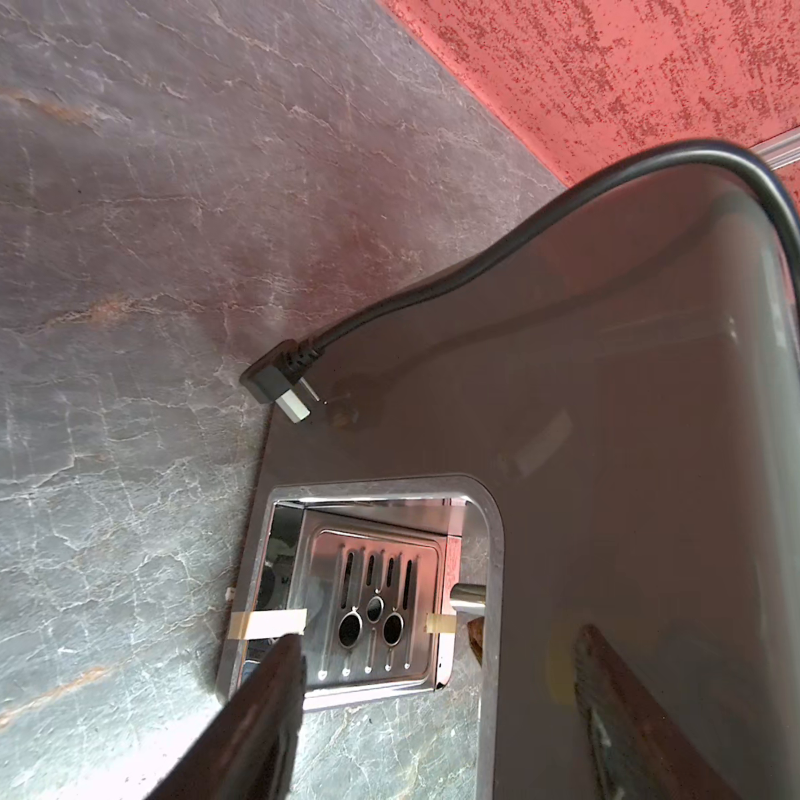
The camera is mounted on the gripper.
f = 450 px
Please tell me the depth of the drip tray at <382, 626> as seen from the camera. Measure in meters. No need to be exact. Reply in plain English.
About 0.30 m.
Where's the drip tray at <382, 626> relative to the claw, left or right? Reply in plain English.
Left for the drip tray at <382, 626>.
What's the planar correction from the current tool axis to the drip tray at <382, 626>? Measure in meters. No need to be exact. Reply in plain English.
Move 0.04 m left and 0.17 m down.
